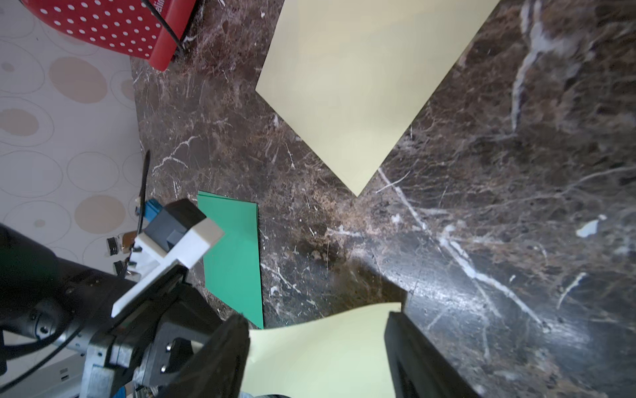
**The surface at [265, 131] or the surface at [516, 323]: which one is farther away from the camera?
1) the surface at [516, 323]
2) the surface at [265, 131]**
2

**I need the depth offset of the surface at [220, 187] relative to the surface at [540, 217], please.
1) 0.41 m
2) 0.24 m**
2

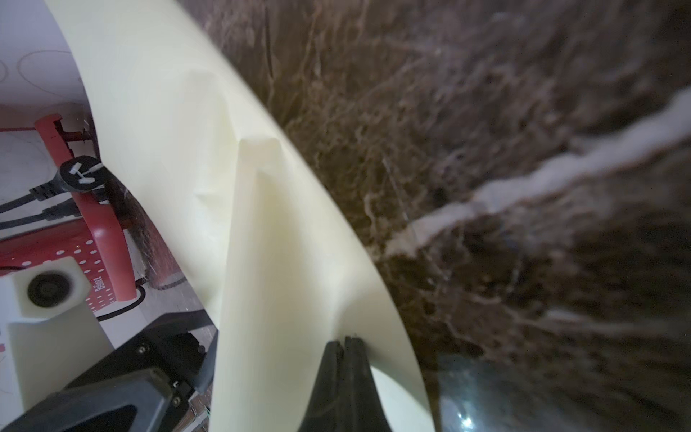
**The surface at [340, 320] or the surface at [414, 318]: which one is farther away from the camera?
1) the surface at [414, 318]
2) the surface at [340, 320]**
2

